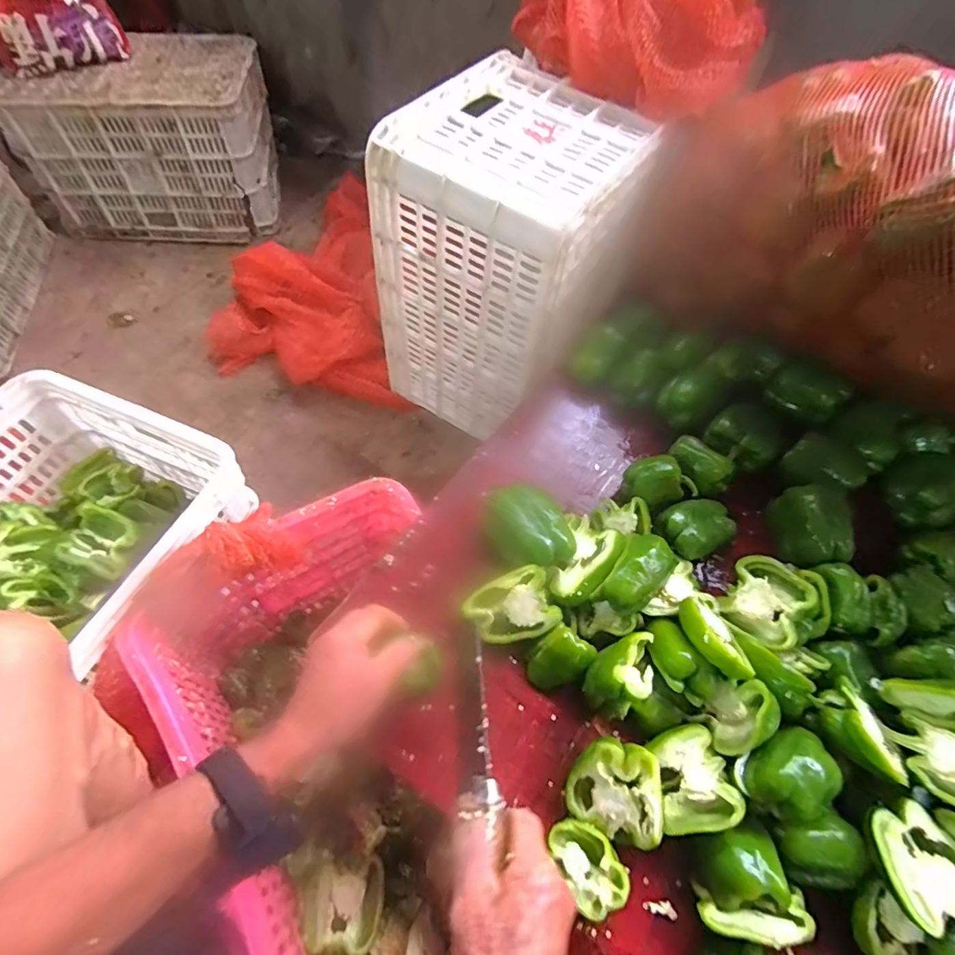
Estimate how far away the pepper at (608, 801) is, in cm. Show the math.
Opposite edges: (614, 737), (614, 841)
Physical size ≈ 9.4 cm
Size in pixels = 841 - 737 = 104 px
Focal length ≈ 510 px
Depth = focal length · physical size / size in pixels = 510 · 9.4 / 104 = 46.1 cm
